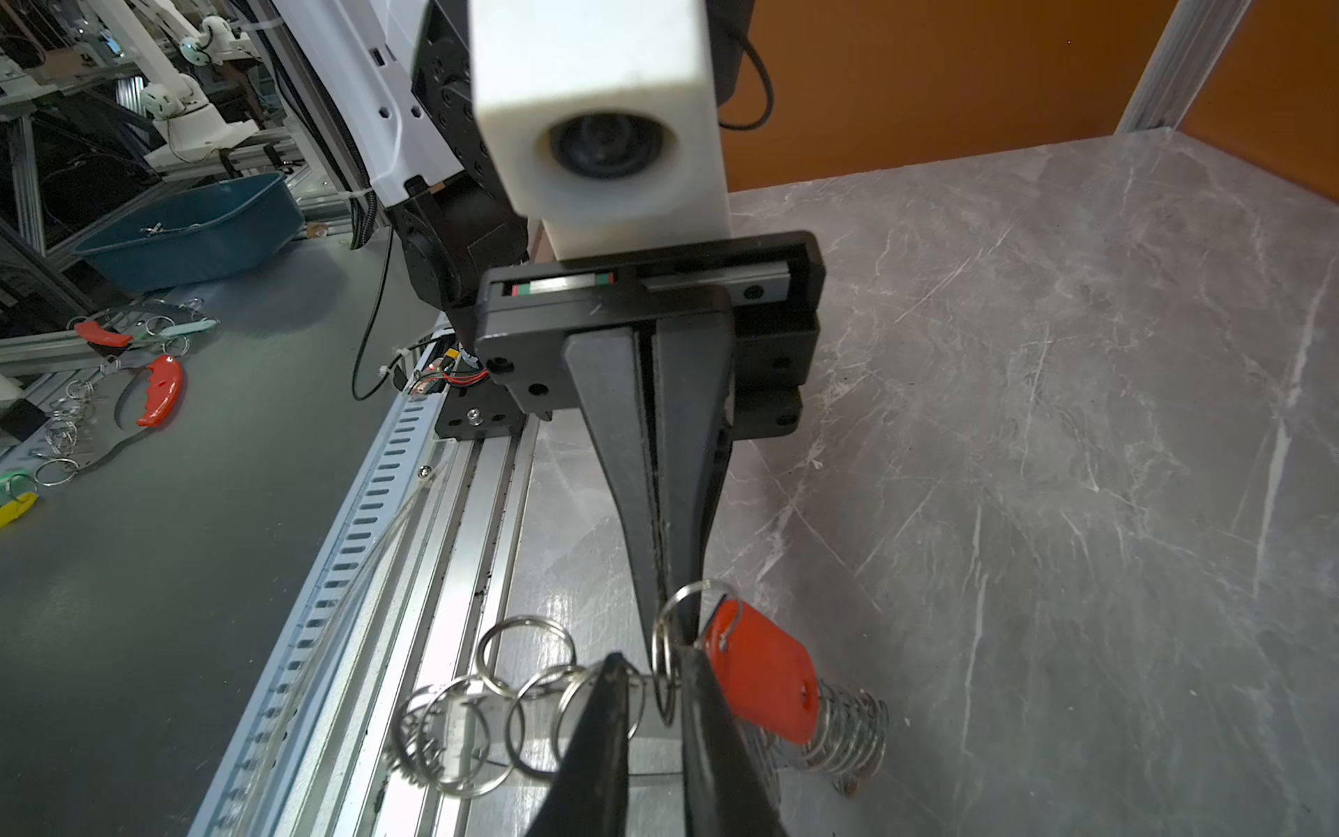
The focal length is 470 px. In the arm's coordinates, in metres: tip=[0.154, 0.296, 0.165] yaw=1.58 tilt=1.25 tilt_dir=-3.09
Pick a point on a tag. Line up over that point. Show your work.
Tag: at (764, 667)
Spot straight below the gripper: (690, 793)
Offset right in the picture ~ 0.025 m
Offset up in the picture ~ 0.005 m
Picture right, in the arm's axes = (cos(yaw), sin(yaw)) = (cos(1.58), sin(1.58)) = (-0.009, 1.000)
Picture up, in the arm's axes = (-sin(yaw), cos(yaw)) = (-1.000, -0.009)
Move = offset right * picture right + offset up * picture up = 0.025 * (-0.009, 1.000) + 0.005 * (-1.000, -0.009) = (-0.005, 0.025) m
Goal = tip + move = (0.154, 0.296) + (-0.005, 0.025) = (0.149, 0.321) m
Distance to move = sqrt((-0.005)**2 + 0.025**2) = 0.025 m
Already lined up (within 0.02 m)? 0.025 >= 0.02, so no
